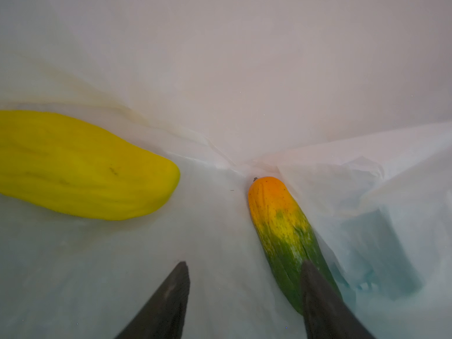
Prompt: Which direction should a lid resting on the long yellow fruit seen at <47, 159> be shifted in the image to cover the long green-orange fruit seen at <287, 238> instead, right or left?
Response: Right.

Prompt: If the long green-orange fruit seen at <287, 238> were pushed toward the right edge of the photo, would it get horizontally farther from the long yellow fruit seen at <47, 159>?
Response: Yes.

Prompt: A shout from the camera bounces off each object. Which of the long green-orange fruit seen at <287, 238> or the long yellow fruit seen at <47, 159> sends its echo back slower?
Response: The long green-orange fruit.

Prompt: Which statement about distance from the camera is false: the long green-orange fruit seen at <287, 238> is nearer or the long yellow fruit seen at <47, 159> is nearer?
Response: The long green-orange fruit is nearer.

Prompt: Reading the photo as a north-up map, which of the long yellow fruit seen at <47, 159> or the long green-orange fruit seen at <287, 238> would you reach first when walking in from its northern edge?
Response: The long yellow fruit.

